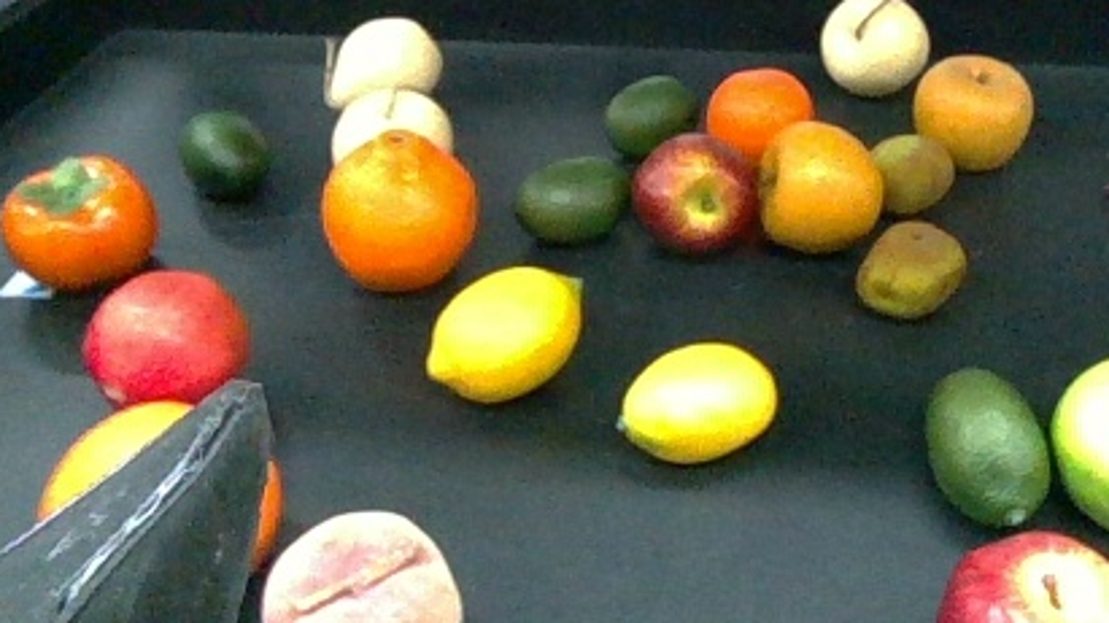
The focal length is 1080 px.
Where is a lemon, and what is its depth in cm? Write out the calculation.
Location: (694, 397)
Endpoints: (621, 404), (778, 404)
Size in the image = 778 − 621 = 157 px
Real size ≈ 8.9 cm
Depth = focal length × real size ÷ size in the image = 1080 × 8.9 ÷ 157 = 61.2 cm
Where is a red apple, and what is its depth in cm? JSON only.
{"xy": [694, 195], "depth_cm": 74.3}
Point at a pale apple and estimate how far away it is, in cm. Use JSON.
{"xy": [875, 44], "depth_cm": 95.2}
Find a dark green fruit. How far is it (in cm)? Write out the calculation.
Location: (986, 449)
Endpoints: (929, 467), (1042, 430)
Size in the image = √((1042 − 929)² + (467 − 430)²) = 119 px
Real size ≈ 6.2 cm
Depth = focal length × real size ÷ size in the image = 1080 × 6.2 ÷ 119 = 56.3 cm
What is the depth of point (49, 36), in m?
0.986
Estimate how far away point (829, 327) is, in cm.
69.9
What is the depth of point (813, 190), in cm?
73.7
